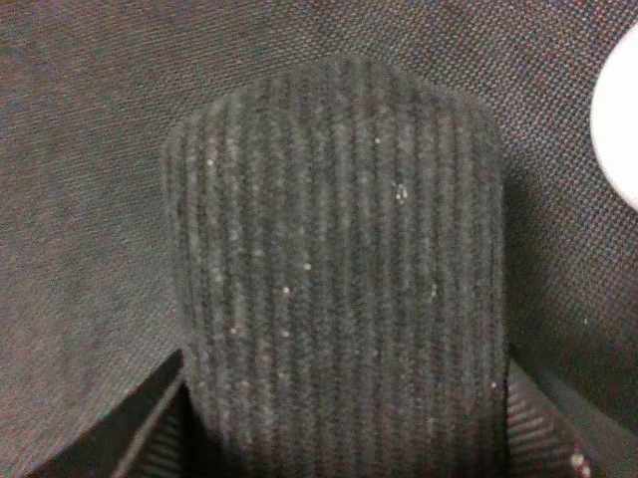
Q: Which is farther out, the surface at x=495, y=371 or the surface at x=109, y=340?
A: The surface at x=109, y=340.
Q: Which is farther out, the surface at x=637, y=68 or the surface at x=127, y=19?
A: The surface at x=127, y=19.
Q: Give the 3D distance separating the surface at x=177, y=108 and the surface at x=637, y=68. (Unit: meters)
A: 0.135 m.
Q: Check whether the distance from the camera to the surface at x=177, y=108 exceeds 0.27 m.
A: Nope.
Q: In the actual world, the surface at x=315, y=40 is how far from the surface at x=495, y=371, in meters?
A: 0.130 m.
